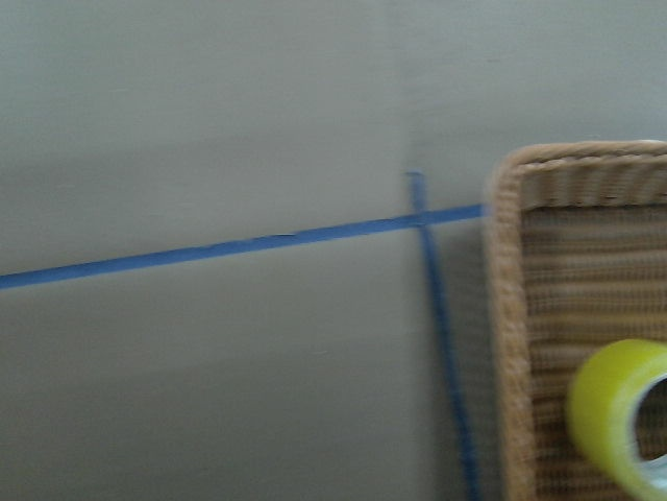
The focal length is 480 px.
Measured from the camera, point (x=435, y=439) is 344 millimeters away.
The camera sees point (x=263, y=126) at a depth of 356 millimeters.
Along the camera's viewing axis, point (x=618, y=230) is 356 millimeters out.
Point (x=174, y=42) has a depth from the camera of 356 millimeters.
